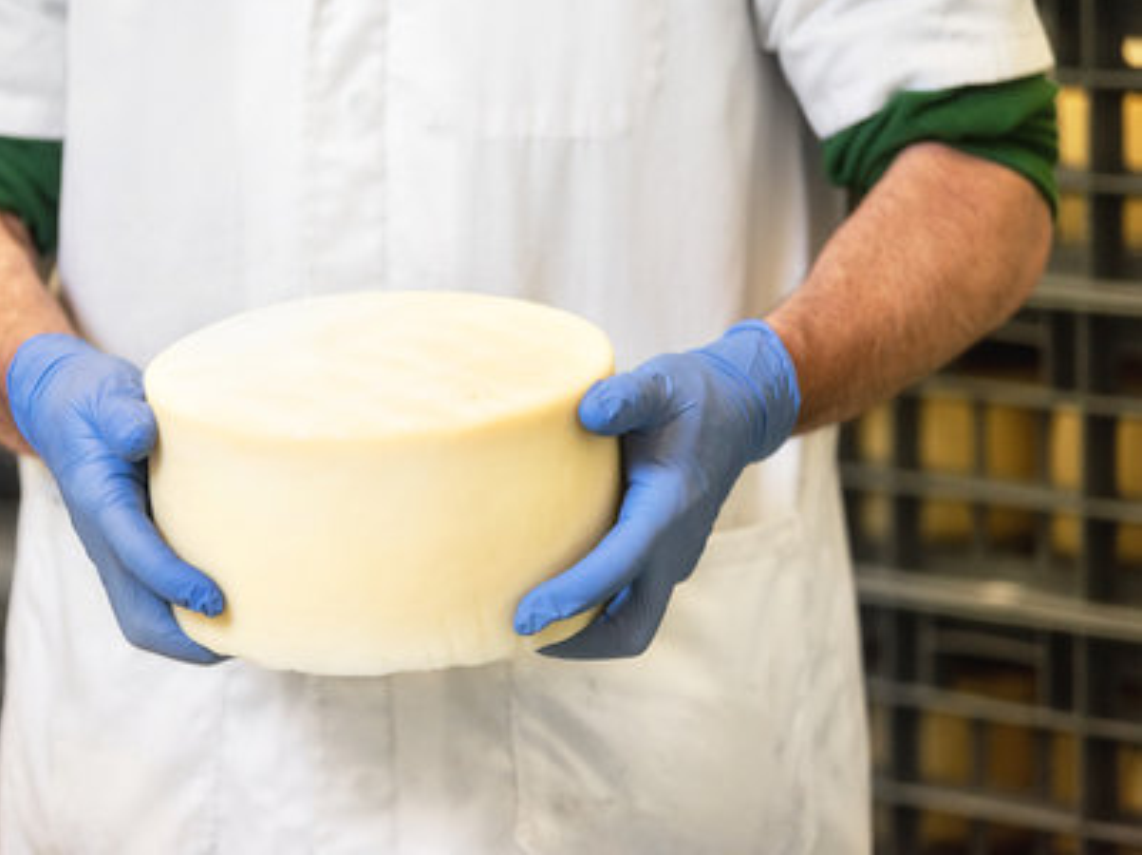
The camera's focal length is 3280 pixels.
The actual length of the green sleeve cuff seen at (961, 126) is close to 12 centimetres.
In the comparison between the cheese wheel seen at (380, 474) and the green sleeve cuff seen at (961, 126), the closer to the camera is the cheese wheel.
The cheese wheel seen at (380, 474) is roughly 21 centimetres across.
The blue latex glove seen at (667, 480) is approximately 8 centimetres in width.
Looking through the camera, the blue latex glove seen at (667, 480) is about 155 centimetres away.
